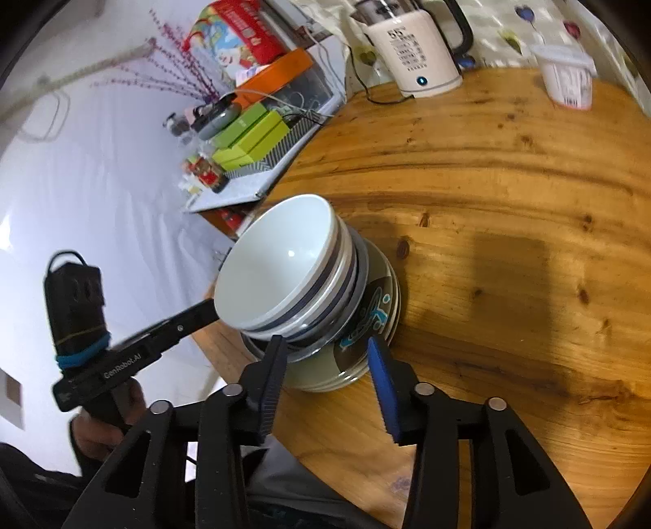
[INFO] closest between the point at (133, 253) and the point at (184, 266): the point at (133, 253)
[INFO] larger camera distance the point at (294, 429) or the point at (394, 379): the point at (294, 429)
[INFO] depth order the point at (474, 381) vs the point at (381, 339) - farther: the point at (474, 381)
